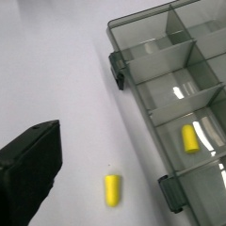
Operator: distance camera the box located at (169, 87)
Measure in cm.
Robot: 20.1 cm
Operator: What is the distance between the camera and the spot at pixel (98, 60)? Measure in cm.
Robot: 22.5 cm
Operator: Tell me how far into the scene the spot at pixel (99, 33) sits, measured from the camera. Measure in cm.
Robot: 23.8 cm
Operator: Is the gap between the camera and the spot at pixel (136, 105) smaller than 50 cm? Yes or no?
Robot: Yes
